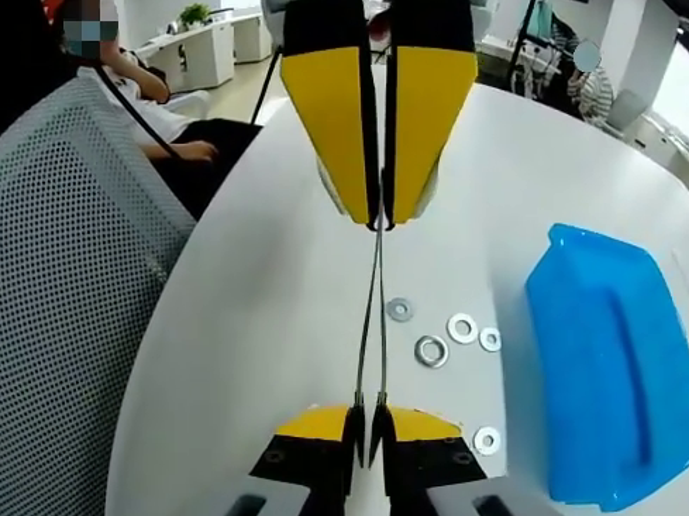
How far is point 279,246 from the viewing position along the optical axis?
0.200 meters

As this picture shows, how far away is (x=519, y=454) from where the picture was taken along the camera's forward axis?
0.111 metres

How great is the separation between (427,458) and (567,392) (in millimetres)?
105

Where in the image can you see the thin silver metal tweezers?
(383, 333)

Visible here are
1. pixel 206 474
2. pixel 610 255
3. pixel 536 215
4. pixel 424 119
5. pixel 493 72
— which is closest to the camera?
pixel 424 119

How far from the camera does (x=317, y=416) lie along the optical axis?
9.1cm

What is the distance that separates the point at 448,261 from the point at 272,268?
0.118 metres

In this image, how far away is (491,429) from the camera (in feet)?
0.403

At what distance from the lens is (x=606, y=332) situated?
154 millimetres

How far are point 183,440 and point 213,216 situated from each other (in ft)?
0.533

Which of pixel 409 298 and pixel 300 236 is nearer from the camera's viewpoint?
pixel 409 298

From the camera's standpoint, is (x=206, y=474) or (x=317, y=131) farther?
(x=206, y=474)

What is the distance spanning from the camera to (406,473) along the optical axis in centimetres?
5.9

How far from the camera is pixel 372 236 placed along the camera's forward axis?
208 millimetres

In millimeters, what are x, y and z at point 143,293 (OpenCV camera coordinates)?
(-147, 23, 180)

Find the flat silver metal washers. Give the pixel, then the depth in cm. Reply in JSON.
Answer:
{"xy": [429, 350], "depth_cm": 15.4}

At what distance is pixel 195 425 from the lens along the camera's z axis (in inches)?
4.79

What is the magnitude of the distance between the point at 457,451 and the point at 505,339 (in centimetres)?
11.4

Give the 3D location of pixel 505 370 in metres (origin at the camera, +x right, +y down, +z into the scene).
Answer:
(0.092, 0.064, 0.145)
